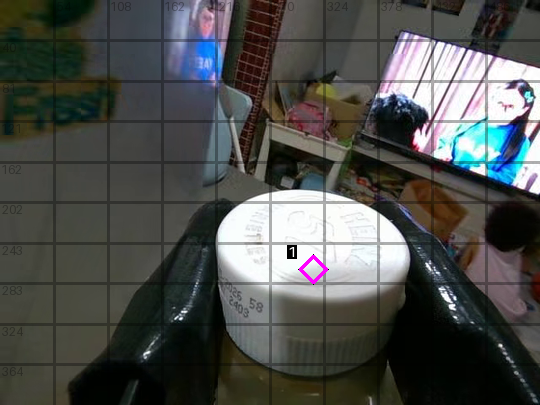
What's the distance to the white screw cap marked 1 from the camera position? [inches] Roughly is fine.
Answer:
2 inches
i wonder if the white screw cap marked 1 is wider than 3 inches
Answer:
no
